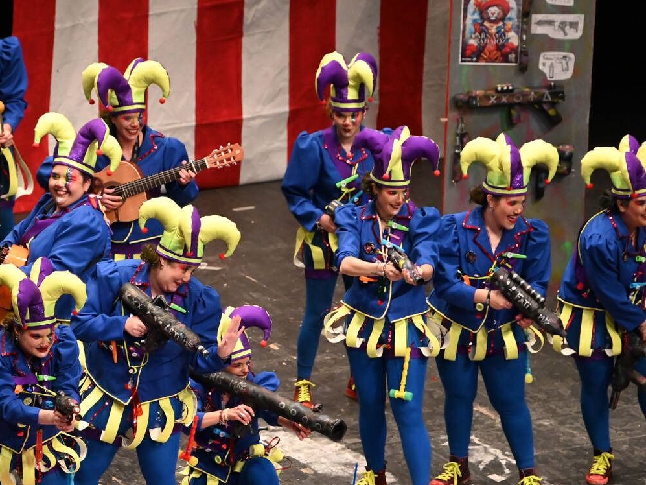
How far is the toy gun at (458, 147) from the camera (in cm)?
1860.9
